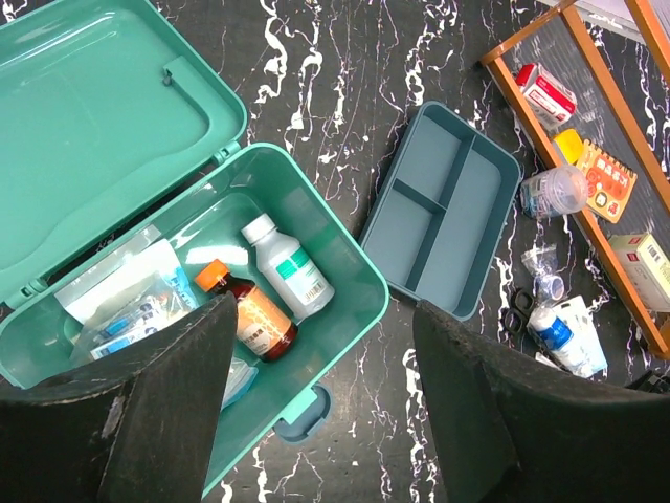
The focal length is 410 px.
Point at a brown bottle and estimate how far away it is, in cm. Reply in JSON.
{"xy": [266, 330], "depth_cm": 35.2}
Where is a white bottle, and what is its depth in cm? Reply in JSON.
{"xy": [285, 262], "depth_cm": 36.3}
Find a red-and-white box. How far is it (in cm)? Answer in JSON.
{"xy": [552, 102], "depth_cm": 51.6}
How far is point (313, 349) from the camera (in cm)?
33.2
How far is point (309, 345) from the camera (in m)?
0.34
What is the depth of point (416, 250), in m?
0.47
